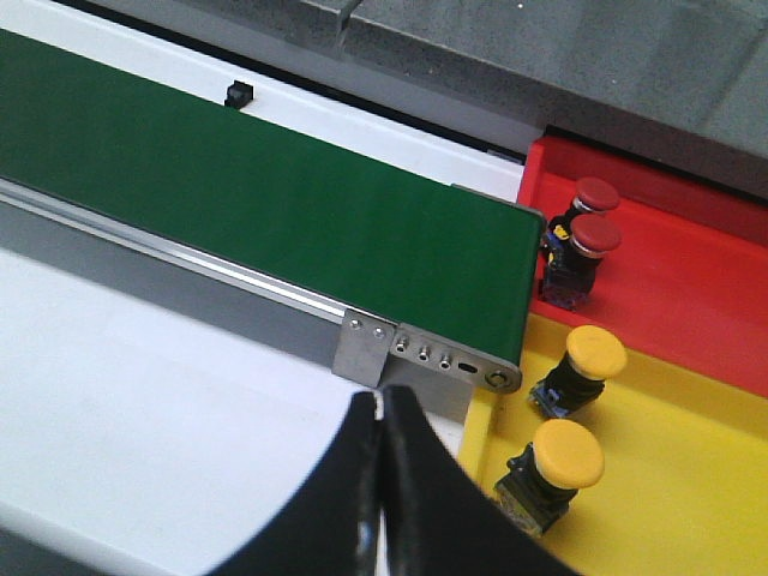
Which side of the photo is the yellow button near (569,459) on, left or right? -> Right
Were the photo printed and hung upside down on a wall, which of the yellow button near (569,459) or the red button near (595,192) would be seen nearer the ceiling? -> The yellow button
